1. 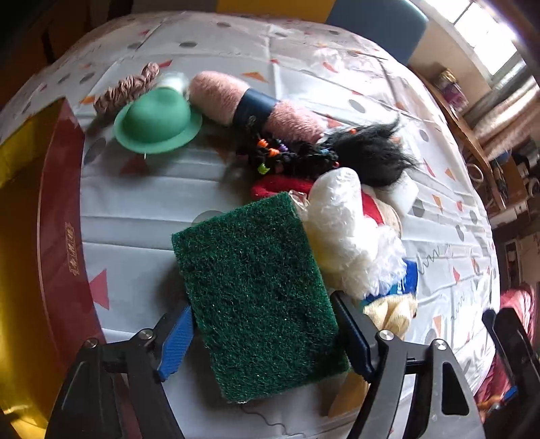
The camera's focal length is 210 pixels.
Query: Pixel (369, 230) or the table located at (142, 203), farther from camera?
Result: The table located at (142, 203)
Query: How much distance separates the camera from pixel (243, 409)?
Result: 10.3 centimeters
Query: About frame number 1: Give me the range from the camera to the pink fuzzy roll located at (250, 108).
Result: 13.9 centimeters
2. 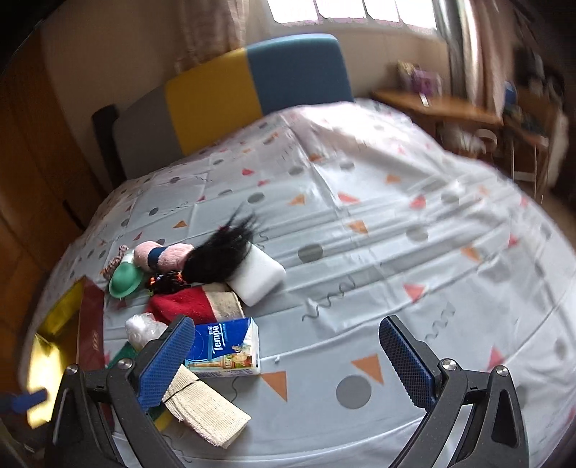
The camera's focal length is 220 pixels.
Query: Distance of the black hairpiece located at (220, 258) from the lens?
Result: 25.0 centimeters
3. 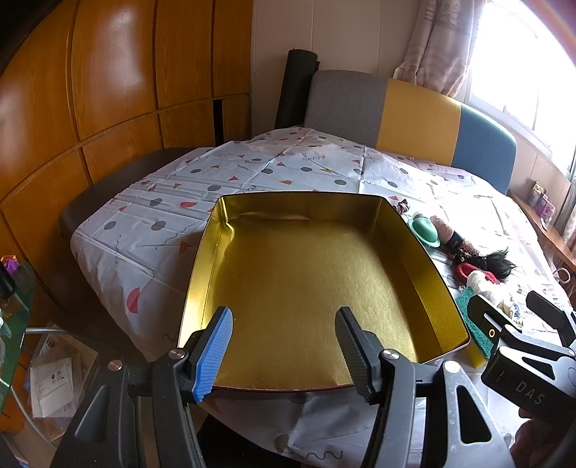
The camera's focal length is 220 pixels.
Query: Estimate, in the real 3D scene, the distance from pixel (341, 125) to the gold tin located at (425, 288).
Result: 93.0 centimeters
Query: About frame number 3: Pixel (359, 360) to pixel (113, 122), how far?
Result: 97.1 centimeters
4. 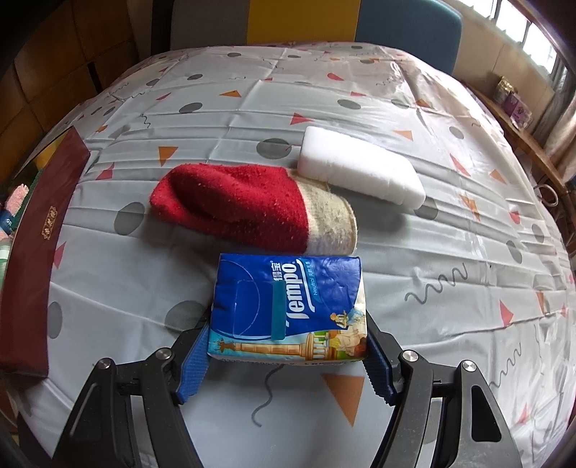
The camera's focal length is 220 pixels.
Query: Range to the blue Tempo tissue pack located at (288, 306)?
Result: 9.5 centimeters
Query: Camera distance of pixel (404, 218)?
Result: 15.2 centimeters
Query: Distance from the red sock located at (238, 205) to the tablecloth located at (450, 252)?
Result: 16.0 centimeters
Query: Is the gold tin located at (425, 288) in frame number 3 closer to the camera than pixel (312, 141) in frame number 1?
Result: No
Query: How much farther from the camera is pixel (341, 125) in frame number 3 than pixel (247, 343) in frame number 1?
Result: 81.6 centimeters
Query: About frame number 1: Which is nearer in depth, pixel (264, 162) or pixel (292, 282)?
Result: Pixel (292, 282)
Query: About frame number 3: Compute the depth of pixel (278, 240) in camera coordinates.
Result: 32.2 centimeters
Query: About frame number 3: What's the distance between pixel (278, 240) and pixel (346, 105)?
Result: 90.7 centimeters
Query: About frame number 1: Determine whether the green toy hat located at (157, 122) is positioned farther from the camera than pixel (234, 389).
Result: Yes
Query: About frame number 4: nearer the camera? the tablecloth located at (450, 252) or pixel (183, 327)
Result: Pixel (183, 327)
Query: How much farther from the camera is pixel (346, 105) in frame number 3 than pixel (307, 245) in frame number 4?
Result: 72.3 centimeters
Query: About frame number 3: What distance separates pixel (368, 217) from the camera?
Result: 35.8 centimeters
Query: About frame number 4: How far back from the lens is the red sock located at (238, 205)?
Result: 11.2 centimeters
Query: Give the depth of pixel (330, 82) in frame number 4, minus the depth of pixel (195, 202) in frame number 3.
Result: -13.8 centimeters
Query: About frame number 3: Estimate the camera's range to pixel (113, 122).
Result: 53.9 centimeters
